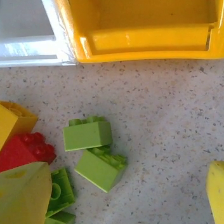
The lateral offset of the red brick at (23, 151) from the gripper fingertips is 8.6cm left.
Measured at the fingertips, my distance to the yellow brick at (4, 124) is 16.0cm.
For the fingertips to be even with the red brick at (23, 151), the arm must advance 9.0cm.
